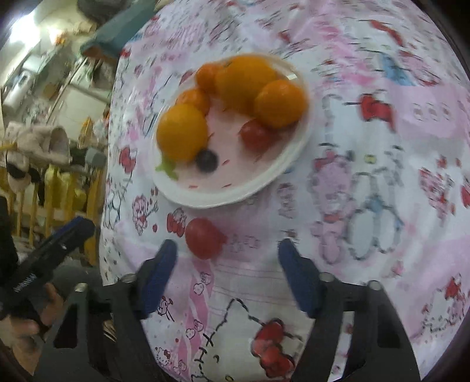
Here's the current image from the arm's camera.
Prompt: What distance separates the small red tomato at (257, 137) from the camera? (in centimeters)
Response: 14.7

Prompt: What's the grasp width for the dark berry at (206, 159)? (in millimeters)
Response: 24

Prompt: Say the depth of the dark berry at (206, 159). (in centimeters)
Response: 17.8

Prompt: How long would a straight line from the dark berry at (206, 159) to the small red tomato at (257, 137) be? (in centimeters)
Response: 5.7

